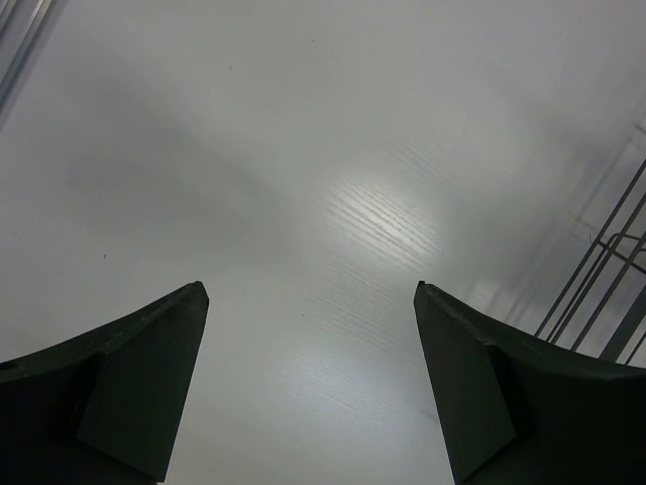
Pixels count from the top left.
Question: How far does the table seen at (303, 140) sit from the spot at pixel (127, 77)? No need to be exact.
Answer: Around 137mm

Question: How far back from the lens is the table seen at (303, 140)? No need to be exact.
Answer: Around 313mm

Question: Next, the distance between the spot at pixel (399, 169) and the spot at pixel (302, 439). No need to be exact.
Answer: Around 256mm

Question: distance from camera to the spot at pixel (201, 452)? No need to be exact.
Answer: Around 350mm

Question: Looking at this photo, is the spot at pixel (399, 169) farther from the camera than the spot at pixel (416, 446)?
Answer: No

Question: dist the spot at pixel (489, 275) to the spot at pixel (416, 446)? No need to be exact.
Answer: Around 178mm

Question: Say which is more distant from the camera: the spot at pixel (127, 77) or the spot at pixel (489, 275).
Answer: The spot at pixel (489, 275)

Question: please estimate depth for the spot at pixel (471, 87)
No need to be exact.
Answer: Around 322mm

